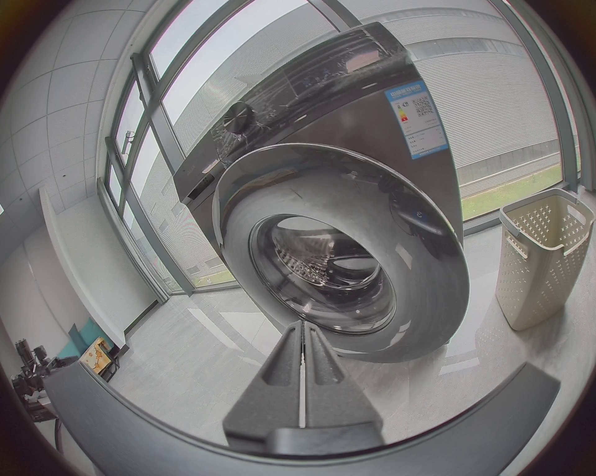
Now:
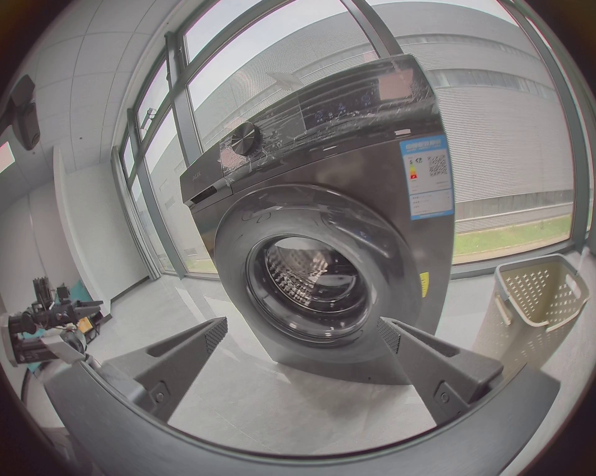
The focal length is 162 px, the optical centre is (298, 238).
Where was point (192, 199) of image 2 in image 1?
[189, 195]
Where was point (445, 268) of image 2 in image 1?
[455, 203]
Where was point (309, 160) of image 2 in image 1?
[304, 123]
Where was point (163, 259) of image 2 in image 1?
[169, 282]
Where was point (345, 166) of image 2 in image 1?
[339, 121]
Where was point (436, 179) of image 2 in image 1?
[425, 118]
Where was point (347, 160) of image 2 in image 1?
[341, 115]
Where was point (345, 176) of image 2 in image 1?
[342, 130]
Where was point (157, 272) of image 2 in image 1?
[165, 295]
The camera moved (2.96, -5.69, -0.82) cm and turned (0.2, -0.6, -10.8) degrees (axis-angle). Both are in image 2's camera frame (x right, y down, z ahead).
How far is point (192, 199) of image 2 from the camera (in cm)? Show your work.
Same point in image 1: (189, 195)
Lens distortion: too large to triangulate
Depth: about 37.3 cm
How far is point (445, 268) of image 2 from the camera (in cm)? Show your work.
Same point in image 1: (455, 203)
Lens distortion: too large to triangulate
Depth: about 20.3 cm
